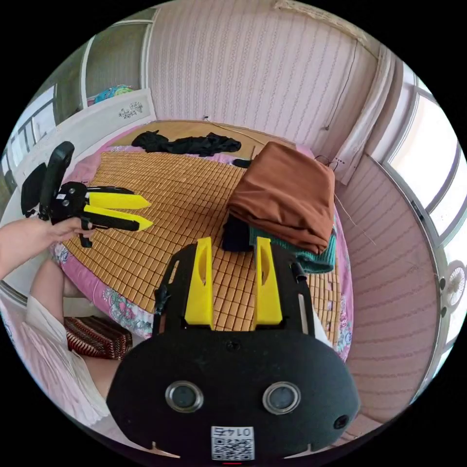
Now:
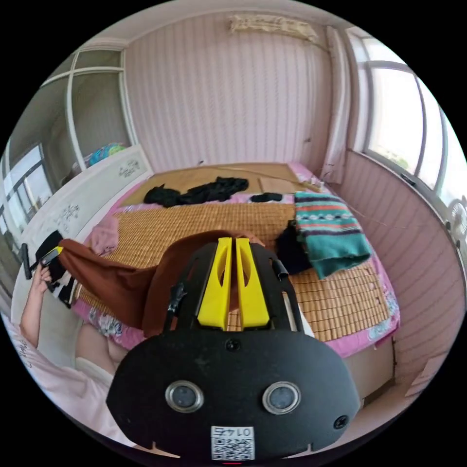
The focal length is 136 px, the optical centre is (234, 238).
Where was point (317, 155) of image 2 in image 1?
[331, 148]
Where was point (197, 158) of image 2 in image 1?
[202, 113]
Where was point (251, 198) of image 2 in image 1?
[233, 161]
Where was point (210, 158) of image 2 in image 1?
[216, 115]
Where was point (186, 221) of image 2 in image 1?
[157, 167]
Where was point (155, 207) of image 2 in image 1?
[138, 150]
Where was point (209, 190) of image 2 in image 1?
[193, 143]
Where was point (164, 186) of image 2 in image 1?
[158, 132]
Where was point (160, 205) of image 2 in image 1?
[143, 149]
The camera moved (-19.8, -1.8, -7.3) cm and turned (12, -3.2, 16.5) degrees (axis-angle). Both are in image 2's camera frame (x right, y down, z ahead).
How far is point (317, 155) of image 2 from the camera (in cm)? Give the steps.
Same point in image 1: (331, 148)
Lens distortion: too large to triangulate
Estimated depth ≈ 146.0 cm
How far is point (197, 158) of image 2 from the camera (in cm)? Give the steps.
Same point in image 1: (202, 113)
Lens distortion: too large to triangulate
Estimated depth ≈ 167.3 cm
